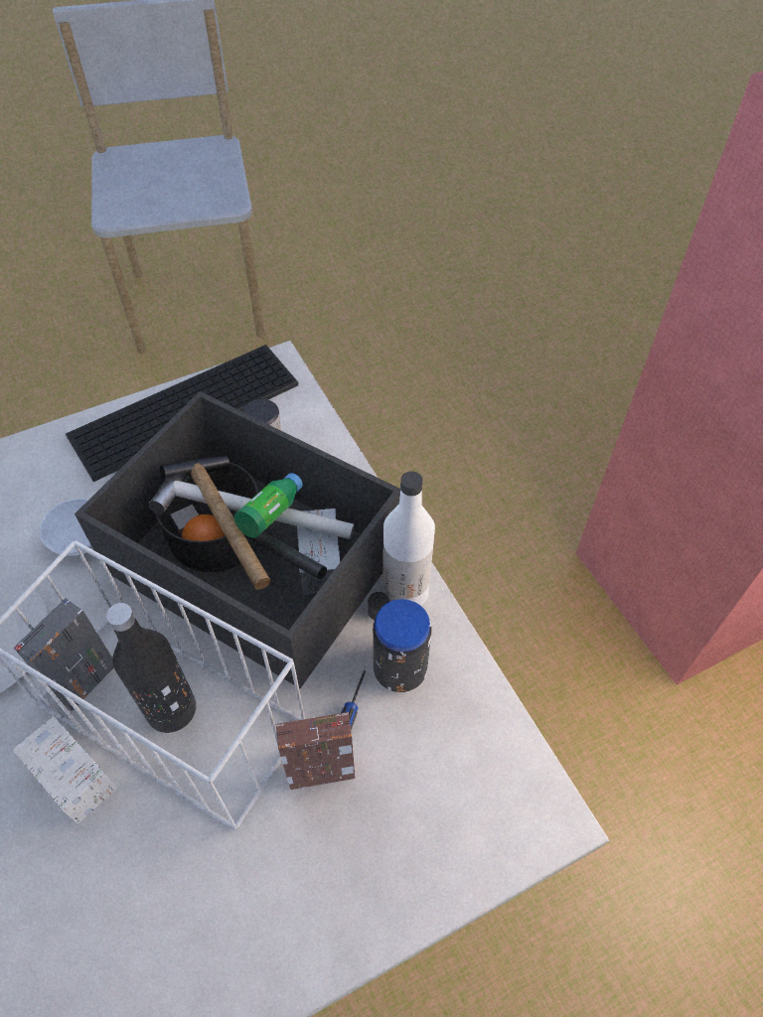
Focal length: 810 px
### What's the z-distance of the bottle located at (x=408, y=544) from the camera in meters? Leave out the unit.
1.17

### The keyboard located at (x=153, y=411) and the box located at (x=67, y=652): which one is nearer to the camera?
box

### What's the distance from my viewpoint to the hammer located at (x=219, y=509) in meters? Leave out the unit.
1.27

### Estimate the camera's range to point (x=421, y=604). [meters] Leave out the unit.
1.33

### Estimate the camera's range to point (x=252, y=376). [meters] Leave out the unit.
1.61

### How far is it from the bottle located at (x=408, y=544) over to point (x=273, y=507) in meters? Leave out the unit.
0.22

